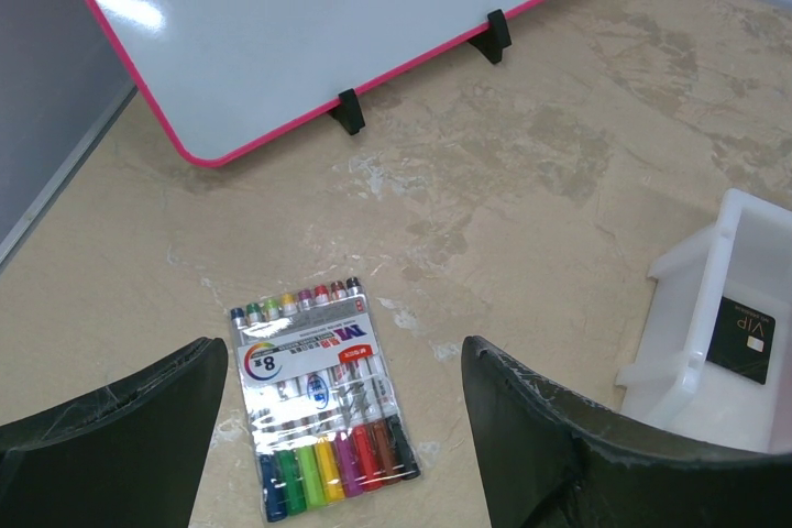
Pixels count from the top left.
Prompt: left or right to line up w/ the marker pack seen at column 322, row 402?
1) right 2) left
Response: 2

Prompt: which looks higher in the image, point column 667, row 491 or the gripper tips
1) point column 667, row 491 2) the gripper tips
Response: 2

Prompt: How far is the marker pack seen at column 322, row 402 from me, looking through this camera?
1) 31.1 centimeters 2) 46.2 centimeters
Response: 1

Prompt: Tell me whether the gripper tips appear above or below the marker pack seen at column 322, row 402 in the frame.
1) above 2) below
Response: 1

